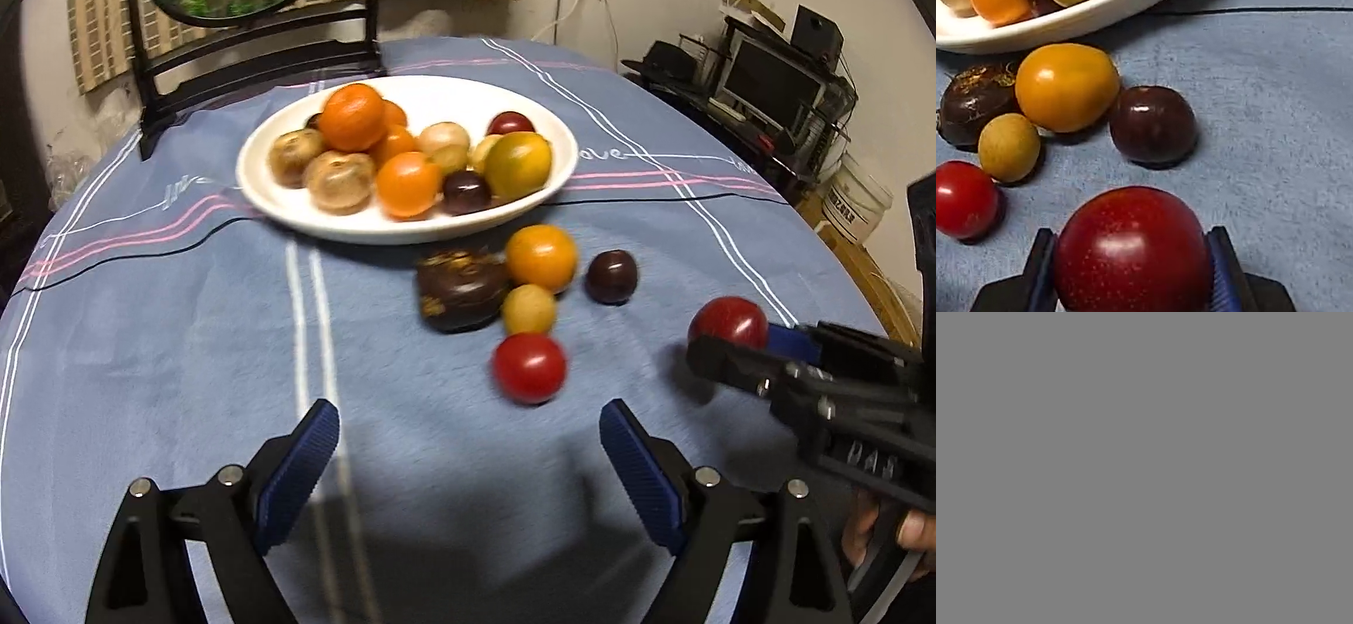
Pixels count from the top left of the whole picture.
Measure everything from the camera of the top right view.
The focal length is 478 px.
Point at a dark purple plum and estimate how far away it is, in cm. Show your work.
Pixel: (1152, 125)
Opposite edges: (1109, 127), (1198, 127)
Apparent span = 1198 − 1109 = 89 px
Actual span ≈ 3.2 cm
Distance from the camera = focal length × actual span / apparent span = 478 × 3.2 / 89 = 17.2 cm
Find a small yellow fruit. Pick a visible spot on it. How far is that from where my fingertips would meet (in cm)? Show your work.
Where the fingertips would meet: pixel (1139, 252), depth ≈ 12.9 cm
Small yellow fruit: pixel (1008, 147), depth ≈ 18.0 cm
Forward = object depth − fingertip depth = 18.0 − 12.9 = 5.1 cm
Right of the fingertips ≈ -5.0 cm
Down from the fingertips ≈ -2.6 cm
Total distance = √(forward² + right² + down²) = √(5.1² + (-5.0)² + (-2.6)²) = 7.6 cm
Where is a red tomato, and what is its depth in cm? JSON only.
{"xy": [960, 199], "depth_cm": 16.2}
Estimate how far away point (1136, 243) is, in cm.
9.8
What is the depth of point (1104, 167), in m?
0.184
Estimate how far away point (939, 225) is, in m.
0.164
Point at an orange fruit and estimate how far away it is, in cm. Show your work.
Pixel: (1066, 87)
Opposite edges: (1015, 92), (1121, 85)
Apparent span = √((1121 − 1015)² + (92 − 85)²) = 106 px
Actual span ≈ 4.3 cm
Distance from the camera = focal length × actual span / apparent span = 478 × 4.3 / 106 = 19.4 cm
